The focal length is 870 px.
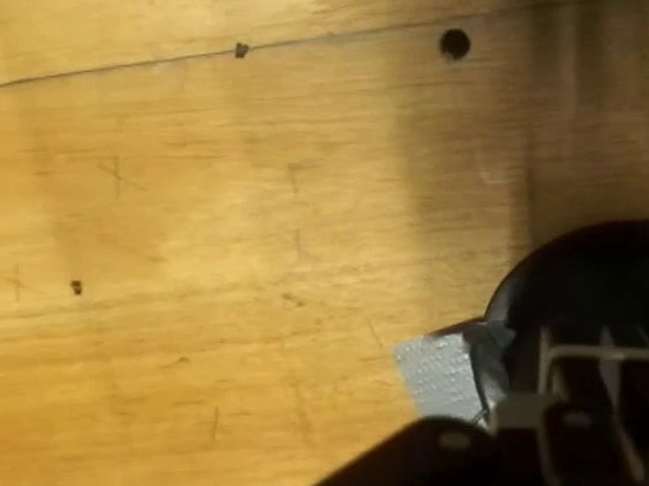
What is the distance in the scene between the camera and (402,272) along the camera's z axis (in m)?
0.305

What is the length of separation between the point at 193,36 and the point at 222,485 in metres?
0.184

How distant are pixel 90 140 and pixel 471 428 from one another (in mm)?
225

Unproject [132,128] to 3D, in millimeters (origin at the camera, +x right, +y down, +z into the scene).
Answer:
(-65, -39, 308)

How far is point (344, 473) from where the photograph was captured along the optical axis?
4.46 inches

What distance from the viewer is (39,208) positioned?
330mm

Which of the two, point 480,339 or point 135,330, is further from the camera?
point 135,330

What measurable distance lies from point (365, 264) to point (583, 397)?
179 mm

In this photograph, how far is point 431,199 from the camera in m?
0.291

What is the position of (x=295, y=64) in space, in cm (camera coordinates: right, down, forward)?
(-0.9, -5.8, 28.4)

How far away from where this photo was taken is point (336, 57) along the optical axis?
11.00 inches

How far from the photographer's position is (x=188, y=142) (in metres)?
0.305

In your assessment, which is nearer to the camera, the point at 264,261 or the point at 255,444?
the point at 264,261

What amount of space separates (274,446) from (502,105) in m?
0.166

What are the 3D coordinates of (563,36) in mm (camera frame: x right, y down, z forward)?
(73, -63, 259)

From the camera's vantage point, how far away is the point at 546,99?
0.879 feet

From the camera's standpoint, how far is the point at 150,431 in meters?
0.362

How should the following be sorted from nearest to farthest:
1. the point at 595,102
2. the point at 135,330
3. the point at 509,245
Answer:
1. the point at 595,102
2. the point at 509,245
3. the point at 135,330

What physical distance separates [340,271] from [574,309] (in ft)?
0.283

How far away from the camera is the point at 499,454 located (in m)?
0.123

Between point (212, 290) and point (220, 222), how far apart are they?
2.8 cm

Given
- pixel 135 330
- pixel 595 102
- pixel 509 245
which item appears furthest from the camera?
pixel 135 330

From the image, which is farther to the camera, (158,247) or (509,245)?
(158,247)
